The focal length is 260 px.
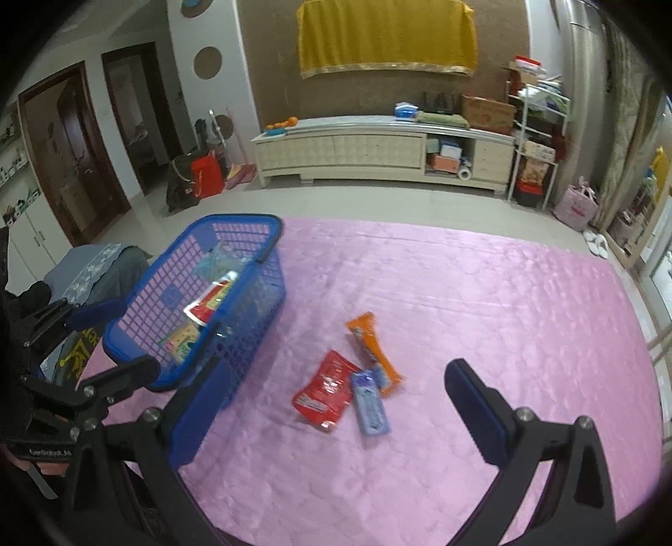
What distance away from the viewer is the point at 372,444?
23.1 cm

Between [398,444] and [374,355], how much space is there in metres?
0.107

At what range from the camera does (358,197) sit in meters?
1.397

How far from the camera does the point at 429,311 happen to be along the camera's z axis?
341 mm

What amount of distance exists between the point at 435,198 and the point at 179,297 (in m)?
1.376

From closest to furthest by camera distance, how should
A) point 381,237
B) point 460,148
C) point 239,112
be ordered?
point 381,237
point 460,148
point 239,112

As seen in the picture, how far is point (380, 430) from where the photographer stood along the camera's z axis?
0.226 m

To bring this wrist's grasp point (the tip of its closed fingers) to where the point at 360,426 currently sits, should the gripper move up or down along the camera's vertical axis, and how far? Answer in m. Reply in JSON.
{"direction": "down", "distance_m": 0.115}

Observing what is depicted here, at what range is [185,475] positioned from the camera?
201 millimetres

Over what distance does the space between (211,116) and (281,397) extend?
209.7cm

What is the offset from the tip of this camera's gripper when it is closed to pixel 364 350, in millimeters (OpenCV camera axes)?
(33, 44, 179)

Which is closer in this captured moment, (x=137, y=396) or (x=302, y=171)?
(x=137, y=396)

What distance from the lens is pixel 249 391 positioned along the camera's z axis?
28.1 centimetres

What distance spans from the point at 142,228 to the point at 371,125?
5.981 ft

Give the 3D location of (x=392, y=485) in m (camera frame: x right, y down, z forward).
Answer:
(0.056, 0.202, 0.197)

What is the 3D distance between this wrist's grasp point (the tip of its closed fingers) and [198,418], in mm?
77

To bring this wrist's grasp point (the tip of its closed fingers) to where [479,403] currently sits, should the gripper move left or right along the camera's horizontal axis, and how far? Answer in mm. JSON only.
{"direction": "right", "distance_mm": 49}

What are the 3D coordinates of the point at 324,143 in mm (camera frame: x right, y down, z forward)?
(-77, -841, 1356)

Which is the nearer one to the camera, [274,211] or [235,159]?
[274,211]

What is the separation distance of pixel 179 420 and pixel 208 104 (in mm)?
2199

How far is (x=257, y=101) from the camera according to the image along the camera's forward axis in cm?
143.4

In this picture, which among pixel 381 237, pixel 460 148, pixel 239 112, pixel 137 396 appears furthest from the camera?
pixel 239 112

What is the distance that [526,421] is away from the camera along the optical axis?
2.25 inches

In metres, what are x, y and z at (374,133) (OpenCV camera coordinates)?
(0.206, -0.856, 1.250)

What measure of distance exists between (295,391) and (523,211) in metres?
1.607

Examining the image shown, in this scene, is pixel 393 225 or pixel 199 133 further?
pixel 199 133

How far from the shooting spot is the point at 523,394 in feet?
0.771
